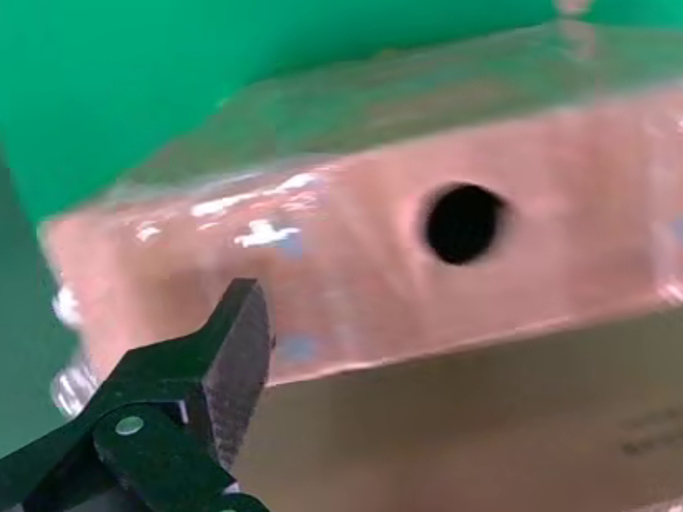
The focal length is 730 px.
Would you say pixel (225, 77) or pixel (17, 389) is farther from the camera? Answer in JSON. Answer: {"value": "pixel (17, 389)"}
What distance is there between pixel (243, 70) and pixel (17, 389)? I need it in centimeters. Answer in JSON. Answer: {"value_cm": 28.7}
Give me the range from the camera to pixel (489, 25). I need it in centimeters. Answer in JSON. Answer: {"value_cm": 41.4}
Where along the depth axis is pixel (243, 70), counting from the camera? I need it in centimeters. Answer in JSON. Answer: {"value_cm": 44.5}
